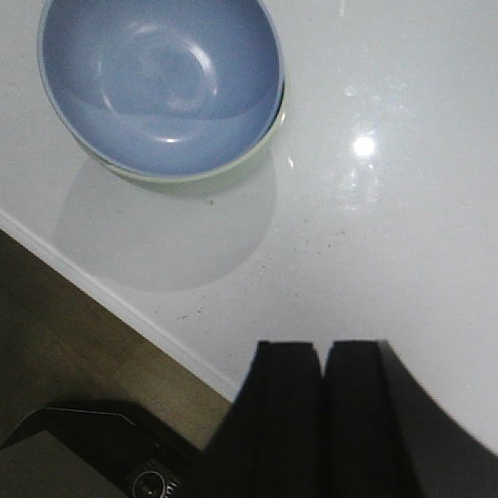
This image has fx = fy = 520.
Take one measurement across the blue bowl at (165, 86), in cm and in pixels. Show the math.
Actual span ≈ 13.0 cm
Edge pixels: (46, 91), (282, 91)
Span in the image = 282 − 46 = 236 px
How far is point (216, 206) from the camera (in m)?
0.348
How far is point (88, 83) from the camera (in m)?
0.317
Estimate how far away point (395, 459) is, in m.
0.081
